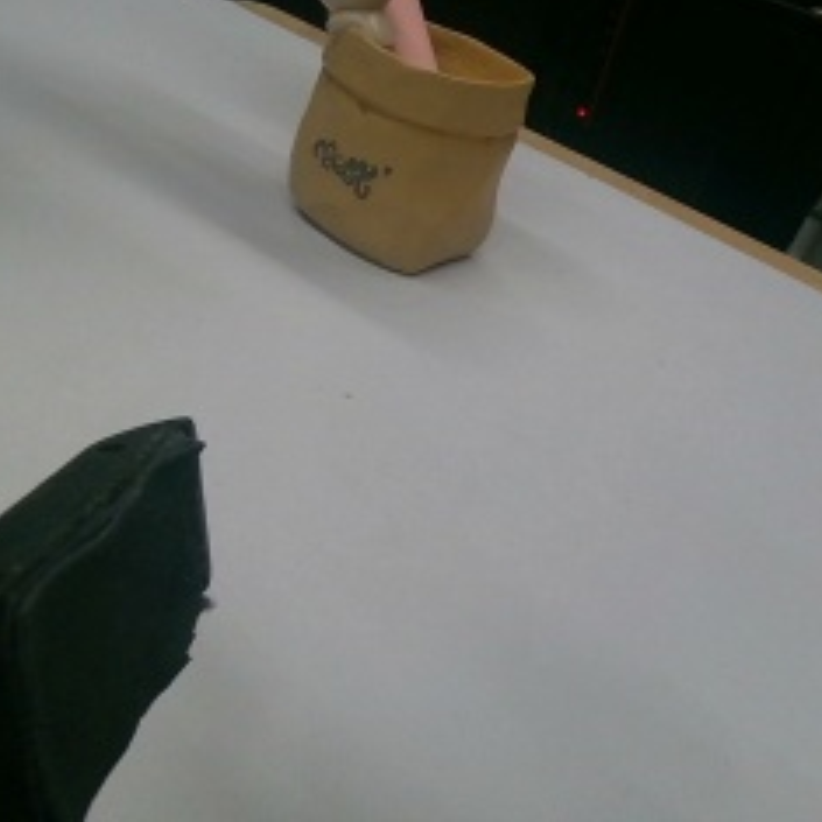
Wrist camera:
<question>Is the width of the small tan sack-shaped holder above 5 cm?</question>
<answer>yep</answer>
<question>depth of the small tan sack-shaped holder
[centimetres] Roughly is fine. Tell me briefly.</question>
<answer>The small tan sack-shaped holder has a depth from the camera of 27 cm.</answer>
